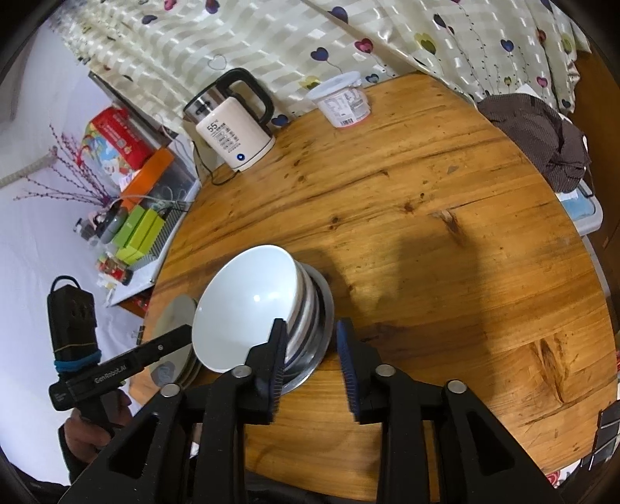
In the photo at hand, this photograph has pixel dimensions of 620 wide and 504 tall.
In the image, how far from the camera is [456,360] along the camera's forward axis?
0.455ft

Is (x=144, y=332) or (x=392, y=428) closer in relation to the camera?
(x=392, y=428)

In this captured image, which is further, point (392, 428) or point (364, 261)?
point (364, 261)

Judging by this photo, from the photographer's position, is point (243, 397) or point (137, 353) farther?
point (137, 353)

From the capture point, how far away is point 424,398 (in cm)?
6.1

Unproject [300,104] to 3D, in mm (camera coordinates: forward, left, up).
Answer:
(567, 24, 449)

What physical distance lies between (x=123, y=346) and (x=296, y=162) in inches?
50.49

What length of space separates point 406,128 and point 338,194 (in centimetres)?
16.5

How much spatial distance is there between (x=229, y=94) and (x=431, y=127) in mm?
461

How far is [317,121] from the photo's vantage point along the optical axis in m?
0.503

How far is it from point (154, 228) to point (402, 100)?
785 mm

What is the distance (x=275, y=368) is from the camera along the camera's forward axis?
0.267 feet

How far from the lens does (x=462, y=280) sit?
0.166m

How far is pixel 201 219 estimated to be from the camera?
1.807 feet

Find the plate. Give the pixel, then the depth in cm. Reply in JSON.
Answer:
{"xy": [178, 310], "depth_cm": 32.6}

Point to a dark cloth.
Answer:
(542, 127)

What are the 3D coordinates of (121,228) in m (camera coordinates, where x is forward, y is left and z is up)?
(0.598, 0.616, 0.115)

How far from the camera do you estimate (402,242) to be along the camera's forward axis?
0.217 m

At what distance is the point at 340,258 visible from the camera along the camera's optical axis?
249mm
